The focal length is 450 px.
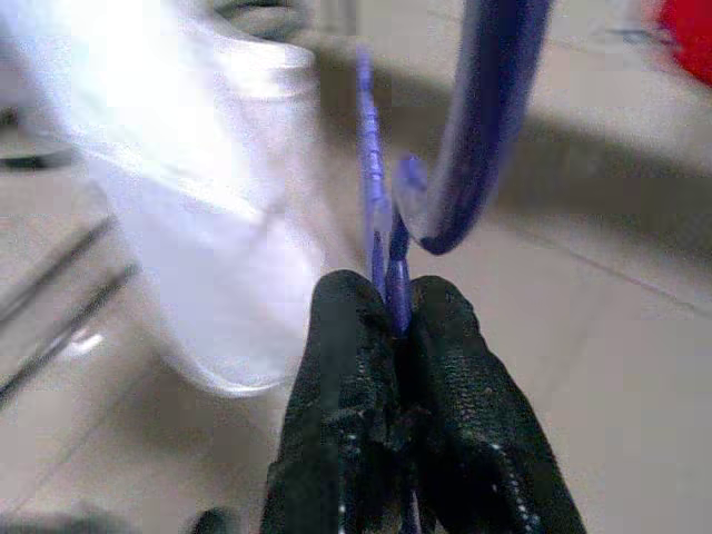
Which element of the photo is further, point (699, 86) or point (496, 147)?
point (699, 86)

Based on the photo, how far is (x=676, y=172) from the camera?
0.852m

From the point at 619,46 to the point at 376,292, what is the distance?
1240 mm

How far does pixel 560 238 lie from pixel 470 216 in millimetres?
850

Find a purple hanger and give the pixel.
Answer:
(478, 124)

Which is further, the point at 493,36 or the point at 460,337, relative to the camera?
the point at 460,337

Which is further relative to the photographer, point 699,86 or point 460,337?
point 699,86

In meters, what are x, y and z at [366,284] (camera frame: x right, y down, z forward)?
(0.002, 0.003, 0.081)

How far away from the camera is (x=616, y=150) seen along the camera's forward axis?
882 millimetres

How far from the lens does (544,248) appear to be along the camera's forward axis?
2.682 ft

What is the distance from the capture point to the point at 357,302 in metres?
0.075

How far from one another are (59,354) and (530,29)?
3.055ft

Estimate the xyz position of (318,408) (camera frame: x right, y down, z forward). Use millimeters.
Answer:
(-5, 19, 59)

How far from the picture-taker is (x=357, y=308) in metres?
0.073

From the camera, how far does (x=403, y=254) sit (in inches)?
3.23

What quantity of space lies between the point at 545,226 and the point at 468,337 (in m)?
0.840

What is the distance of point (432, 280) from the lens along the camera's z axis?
0.086 m

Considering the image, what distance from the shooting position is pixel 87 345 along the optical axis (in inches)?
30.85
